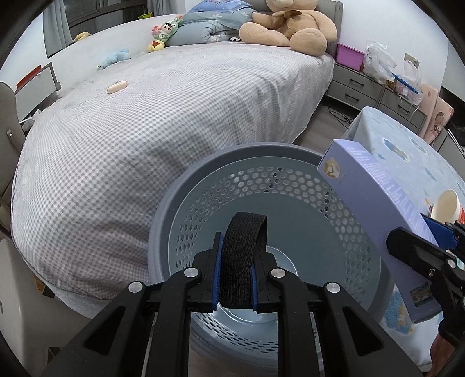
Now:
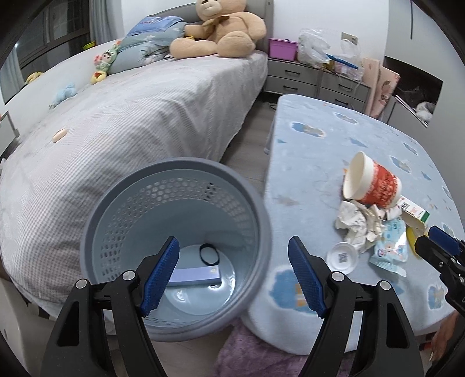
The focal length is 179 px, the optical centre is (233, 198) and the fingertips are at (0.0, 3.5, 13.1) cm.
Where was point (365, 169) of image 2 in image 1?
[456, 210]
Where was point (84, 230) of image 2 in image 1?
[161, 210]
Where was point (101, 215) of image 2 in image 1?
[185, 195]
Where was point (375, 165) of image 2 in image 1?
[460, 206]
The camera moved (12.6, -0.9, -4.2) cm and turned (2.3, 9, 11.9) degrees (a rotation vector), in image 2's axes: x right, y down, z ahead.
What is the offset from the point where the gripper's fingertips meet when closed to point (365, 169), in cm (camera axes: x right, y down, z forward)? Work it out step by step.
Same point in image 1: (456, 210)
Lens distortion: too large to triangulate
Depth by eye ≈ 18.2 cm
Right of the camera ≈ 16.9 cm
Down from the camera ≈ -3.7 cm
From the fingertips = (right, down, depth) - fingertips = (16.9, -3.7, 18.2) - (0.0, 3.5, 13.1) = (16.9, -7.2, 5.1) cm
Between the fingers? no
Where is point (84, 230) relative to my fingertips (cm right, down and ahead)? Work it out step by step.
Same point in image 1: (161, 210)
Lens distortion: too large to triangulate
Depth by eye ≈ 19.1 cm
Right of the camera ≈ -21.7 cm
Down from the camera ≈ 4.7 cm
From the fingertips = (right, down, depth) - fingertips = (-21.7, 4.7, 19.1) - (0.0, 3.5, 13.1) = (-21.7, 1.2, 6.0) cm
Between the fingers? no
